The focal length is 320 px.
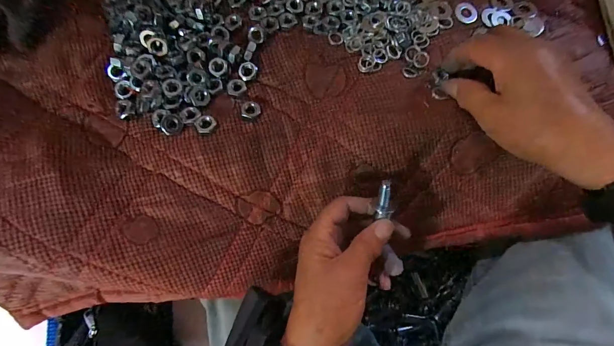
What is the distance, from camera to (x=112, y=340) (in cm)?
42.2

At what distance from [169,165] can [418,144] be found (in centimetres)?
21.0

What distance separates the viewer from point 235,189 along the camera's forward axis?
27.1cm

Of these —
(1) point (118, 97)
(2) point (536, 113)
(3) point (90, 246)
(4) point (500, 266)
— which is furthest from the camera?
(4) point (500, 266)

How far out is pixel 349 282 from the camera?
8.69 inches

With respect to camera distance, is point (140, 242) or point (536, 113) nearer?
point (536, 113)

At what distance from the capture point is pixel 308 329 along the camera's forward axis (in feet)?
0.713

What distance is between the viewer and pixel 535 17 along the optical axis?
291mm

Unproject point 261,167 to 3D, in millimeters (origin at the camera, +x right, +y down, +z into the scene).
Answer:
(-39, -5, 271)

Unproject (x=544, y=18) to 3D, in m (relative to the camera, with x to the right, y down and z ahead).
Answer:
(0.220, -0.142, 0.292)

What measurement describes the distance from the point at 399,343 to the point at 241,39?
1.283ft

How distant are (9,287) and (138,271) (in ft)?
0.540

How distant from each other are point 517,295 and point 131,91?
41.5cm

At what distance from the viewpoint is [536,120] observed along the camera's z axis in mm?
208

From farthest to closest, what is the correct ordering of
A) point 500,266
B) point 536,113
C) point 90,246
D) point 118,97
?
point 500,266 > point 118,97 > point 90,246 > point 536,113

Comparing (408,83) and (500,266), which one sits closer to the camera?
(408,83)

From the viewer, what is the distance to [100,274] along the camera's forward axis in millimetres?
237

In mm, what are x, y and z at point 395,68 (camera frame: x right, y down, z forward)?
(79, -94, 282)

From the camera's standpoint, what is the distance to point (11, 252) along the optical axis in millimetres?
228

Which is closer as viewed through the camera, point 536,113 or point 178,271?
point 536,113

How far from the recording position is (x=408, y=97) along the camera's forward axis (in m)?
0.275

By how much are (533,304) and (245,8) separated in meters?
0.399

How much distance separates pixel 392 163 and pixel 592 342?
24.7 cm
